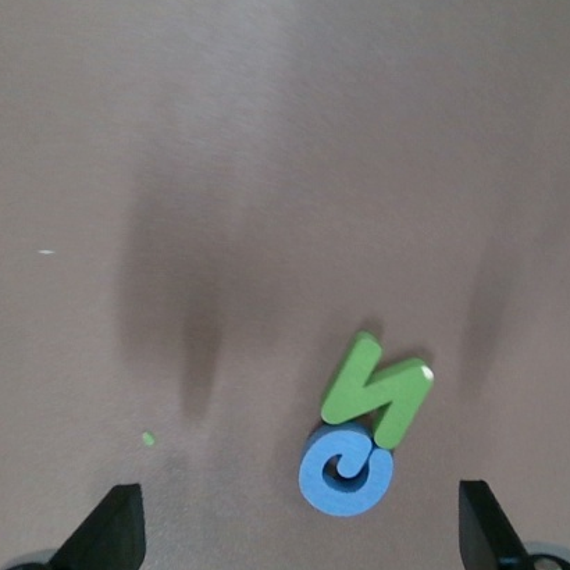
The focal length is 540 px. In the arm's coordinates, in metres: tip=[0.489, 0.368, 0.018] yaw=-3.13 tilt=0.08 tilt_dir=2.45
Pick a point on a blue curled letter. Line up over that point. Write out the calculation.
Blue curled letter: at (366, 466)
Going straight down, the gripper lands at: (301, 466)
Error right in the image ≈ 0.022 m
Error up in the image ≈ -0.002 m
Image right, in the arm's axes = (cos(yaw), sin(yaw)) = (cos(-3.13), sin(-3.13)) = (-1.000, -0.012)
Image up, in the arm's axes = (-sin(yaw), cos(yaw)) = (0.012, -1.000)
Move = error right × image right + error up × image up = 0.022 × (-1.000, -0.012) + (-0.002) × (0.012, -1.000) = (-0.022, 0.002) m
Target = tip + move = (0.489, 0.368) + (-0.022, 0.002) = (0.467, 0.370) m
Distance to move = √((-0.022)² + 0.002²) = 0.022 m
Lined up before the move (within 0.02 m)? 0.022 ≥ 0.02, so no
